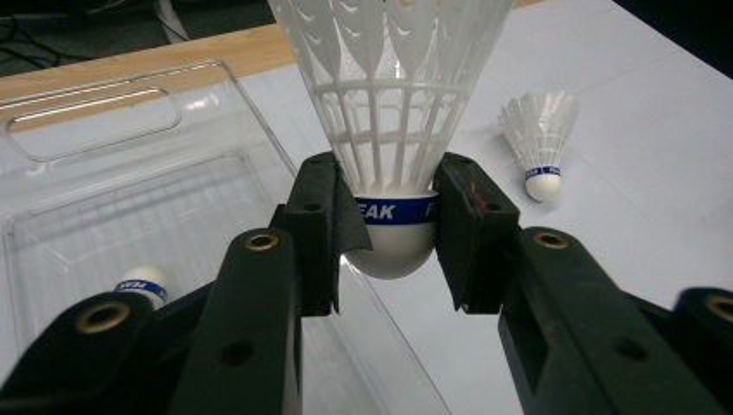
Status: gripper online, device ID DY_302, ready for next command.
how far away is the spot at (218,144) from the tray at (127,223)
=> Around 87 mm, point to point.
How far away from the viewer does the tray at (127,223) sit?
=> Looks like 243 mm.
What is the distance between the camera and the spot at (166,341)?
=> About 65 mm.
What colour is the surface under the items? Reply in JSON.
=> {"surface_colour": "white"}
Let me know the depth of the spot at (218,144).
=> About 290 mm.
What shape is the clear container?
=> Rectangular, with an open top
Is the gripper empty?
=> No, it is holding a shuttlecock.
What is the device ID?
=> The device ID is DY_302.
